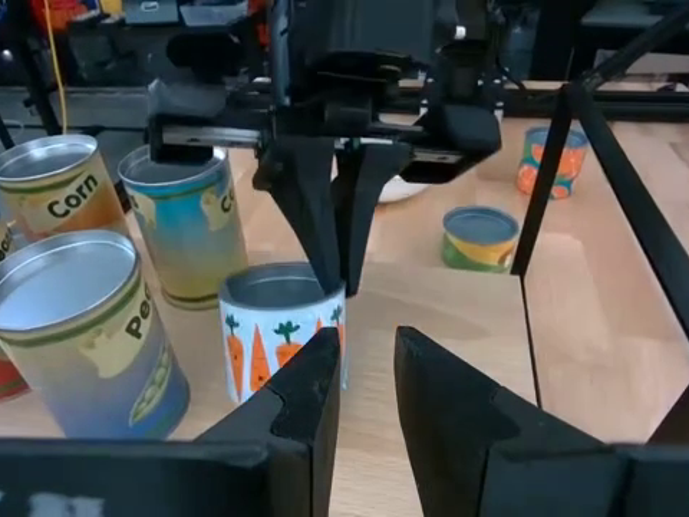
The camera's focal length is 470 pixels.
The z-distance from the camera to the carrot label @ (274, 338) is 19.9 cm.
Relative to the camera, pixel (435, 415) sits at a depth of 7.7 cm.
The estimated depth of pixel (12, 404) from the camera is 25.8 cm.
The estimated depth of pixel (50, 404) from the camera is 19.7 cm.
In this photo, of pixel (495, 102) and pixel (627, 292), the one closer to the camera is pixel (627, 292).
